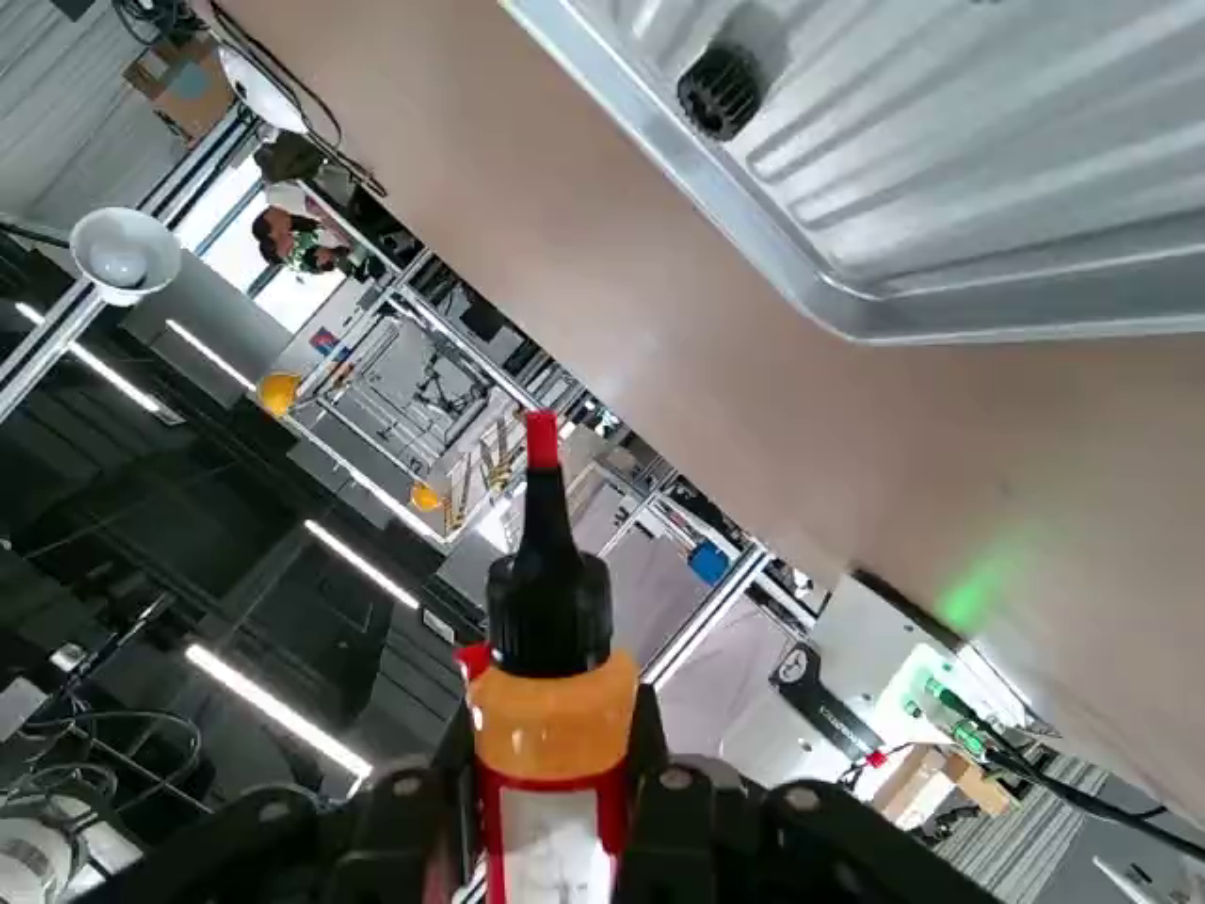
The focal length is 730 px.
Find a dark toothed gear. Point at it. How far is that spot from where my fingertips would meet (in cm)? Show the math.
Where the fingertips would meet: at (565, 710), depth ≈ 15.6 cm
Dark toothed gear: at (722, 85), depth ≈ 19.2 cm
Forward = object depth − fingertip depth = 19.2 − 15.6 = 3.6 cm
Right of the fingertips ≈ 3.9 cm
Down from the fingertips ≈ -15.2 cm
Total distance = √(forward² + right² + down²) = √(3.6² + 3.9² + (-15.2)²) = 16.1 cm
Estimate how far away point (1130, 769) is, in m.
0.59
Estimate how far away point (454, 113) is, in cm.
44.4
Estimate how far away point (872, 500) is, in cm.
48.3
